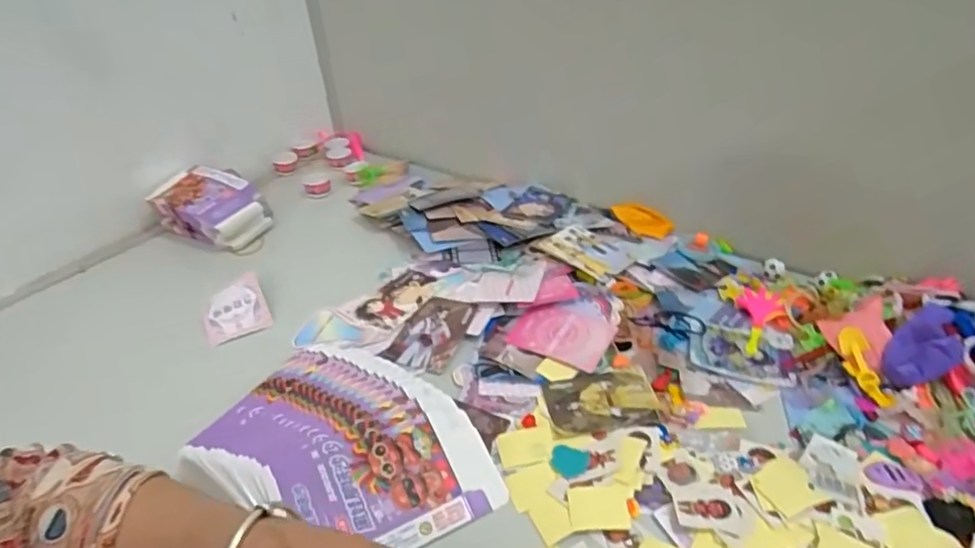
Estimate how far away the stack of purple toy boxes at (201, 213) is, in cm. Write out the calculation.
Opposite edges: (156, 189), (272, 225)
Physical size ≈ 15.2 cm
Apparent size = √((272 - 156)² + (225 - 189)²) = 121 px
Focal length ≈ 600 px
Depth = focal length × physical size / apparent size = 600 × 15.2 / 121 = 75.4 cm
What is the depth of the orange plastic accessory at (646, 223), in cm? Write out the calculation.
Opposite edges: (611, 206), (670, 234)
Physical size ≈ 7.6 cm
Apparent size = √((670 - 611)² + (234 - 206)²) = 65 px
Depth = focal length × physical size / apparent size = 600 × 7.6 / 65 = 70.2 cm
